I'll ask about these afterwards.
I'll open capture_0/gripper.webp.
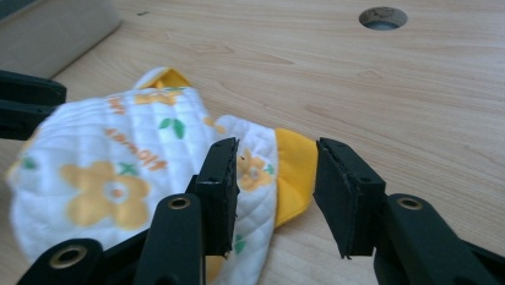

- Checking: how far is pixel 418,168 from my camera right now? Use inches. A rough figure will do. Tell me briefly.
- Roughly 7 inches.
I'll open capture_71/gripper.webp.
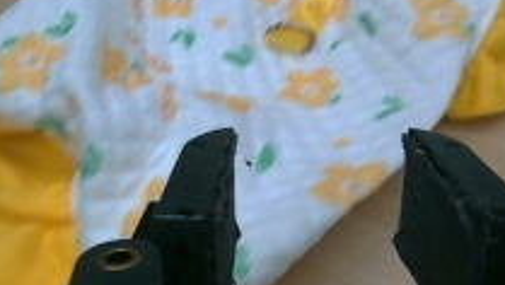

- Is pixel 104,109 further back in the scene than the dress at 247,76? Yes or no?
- no
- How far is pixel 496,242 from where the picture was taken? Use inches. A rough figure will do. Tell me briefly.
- That's 3 inches.
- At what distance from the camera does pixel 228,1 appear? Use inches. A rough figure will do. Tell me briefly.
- Depth: 11 inches.
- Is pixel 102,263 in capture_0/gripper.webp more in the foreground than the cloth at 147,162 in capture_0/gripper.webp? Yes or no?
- yes
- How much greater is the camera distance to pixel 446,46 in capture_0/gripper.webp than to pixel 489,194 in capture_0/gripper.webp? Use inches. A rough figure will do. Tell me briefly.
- It's 3 inches farther away.
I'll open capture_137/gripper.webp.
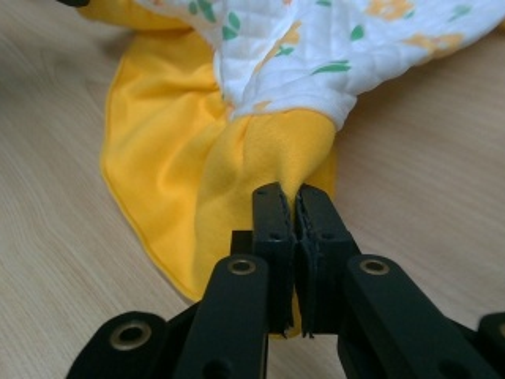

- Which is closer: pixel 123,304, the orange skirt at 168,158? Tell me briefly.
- pixel 123,304
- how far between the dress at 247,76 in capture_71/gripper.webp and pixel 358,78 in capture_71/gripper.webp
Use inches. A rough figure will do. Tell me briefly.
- About 2 inches, straight-line.
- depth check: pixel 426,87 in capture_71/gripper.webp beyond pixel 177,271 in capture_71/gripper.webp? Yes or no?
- yes
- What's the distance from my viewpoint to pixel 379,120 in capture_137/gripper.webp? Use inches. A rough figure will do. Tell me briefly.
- 7 inches.
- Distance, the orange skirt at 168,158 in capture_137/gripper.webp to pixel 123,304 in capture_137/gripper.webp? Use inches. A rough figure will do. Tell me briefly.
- Looks like 3 inches.
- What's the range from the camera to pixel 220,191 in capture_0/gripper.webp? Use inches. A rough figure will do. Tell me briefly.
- It's 3 inches away.
